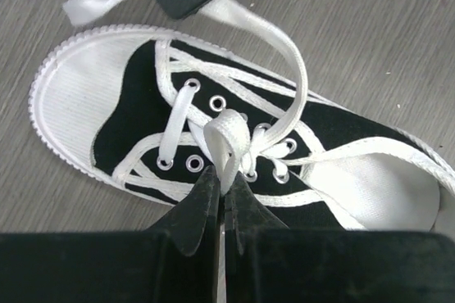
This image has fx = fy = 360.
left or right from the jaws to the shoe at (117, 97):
Left.
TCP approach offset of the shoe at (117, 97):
0.05 metres.
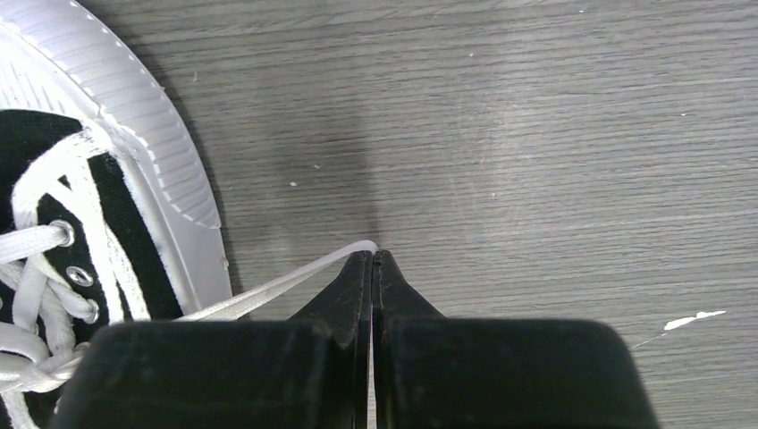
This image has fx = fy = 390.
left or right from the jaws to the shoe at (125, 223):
Left.
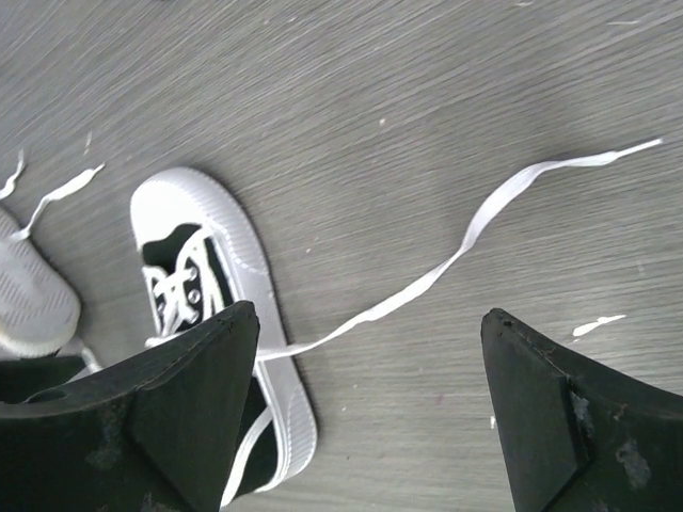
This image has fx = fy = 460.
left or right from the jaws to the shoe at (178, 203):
Left.
